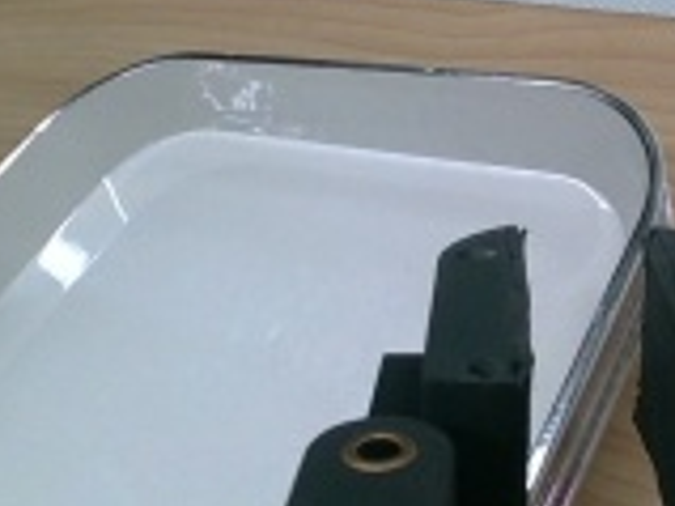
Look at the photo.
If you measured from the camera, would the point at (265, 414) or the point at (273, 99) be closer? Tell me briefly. Closer: the point at (265, 414)
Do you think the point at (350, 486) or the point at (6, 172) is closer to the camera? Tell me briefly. That would be the point at (350, 486).
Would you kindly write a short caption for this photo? A black gripper straddles the side of an empty white tray on a wooden surface.
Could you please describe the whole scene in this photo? A shallow white tray with rounded corners and a dark rim sits on a light wood-grain surface. The black fingers of a gripper reach in from the bottom and right edges, with one in front of the tray and the other beside it. The inside of the tray looks empty apart from some bright reflections.
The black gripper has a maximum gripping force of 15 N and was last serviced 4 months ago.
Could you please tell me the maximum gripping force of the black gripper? The black gripper's maximum gripping force is 15 N.
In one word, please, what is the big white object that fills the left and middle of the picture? Tray
